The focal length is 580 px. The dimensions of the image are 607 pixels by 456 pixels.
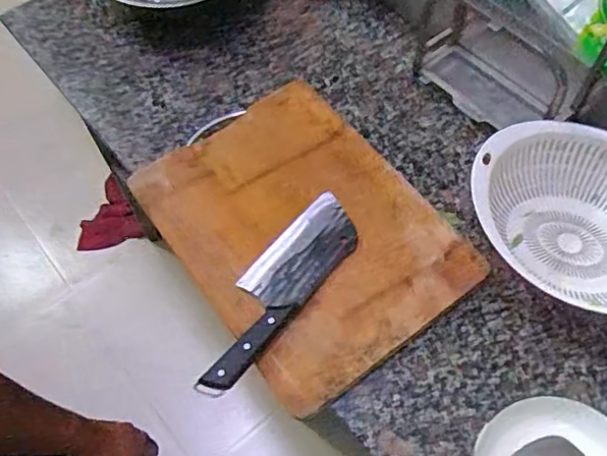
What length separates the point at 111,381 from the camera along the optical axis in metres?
1.400

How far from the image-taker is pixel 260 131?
2.661 feet

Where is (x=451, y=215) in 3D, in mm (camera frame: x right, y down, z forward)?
(194, -17, 760)

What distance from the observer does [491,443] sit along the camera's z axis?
61.4 cm

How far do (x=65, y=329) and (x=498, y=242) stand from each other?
115.7 cm

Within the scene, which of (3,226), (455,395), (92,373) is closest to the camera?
(455,395)

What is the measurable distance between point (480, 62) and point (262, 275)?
0.454 m

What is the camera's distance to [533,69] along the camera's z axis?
2.721ft

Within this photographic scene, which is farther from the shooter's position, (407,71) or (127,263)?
(127,263)

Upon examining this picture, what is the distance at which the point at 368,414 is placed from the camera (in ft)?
2.117

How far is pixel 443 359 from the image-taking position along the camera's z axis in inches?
26.52

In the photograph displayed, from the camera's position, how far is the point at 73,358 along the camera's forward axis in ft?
4.665

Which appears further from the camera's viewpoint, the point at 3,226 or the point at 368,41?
the point at 3,226

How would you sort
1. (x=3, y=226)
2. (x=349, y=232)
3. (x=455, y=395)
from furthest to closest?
1. (x=3, y=226)
2. (x=349, y=232)
3. (x=455, y=395)

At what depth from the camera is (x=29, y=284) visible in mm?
1518

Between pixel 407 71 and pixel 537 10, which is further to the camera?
pixel 407 71

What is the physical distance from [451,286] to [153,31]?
0.638 m

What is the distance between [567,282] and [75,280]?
1.213 meters

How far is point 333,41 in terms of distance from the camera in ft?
2.993

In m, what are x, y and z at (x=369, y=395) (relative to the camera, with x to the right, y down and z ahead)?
(0.074, 0.189, 0.656)

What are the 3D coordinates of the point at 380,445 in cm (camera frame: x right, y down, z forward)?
(8.3, 23.6, 63.0)

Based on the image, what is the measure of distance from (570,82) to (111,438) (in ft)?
2.271

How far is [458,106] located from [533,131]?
148mm
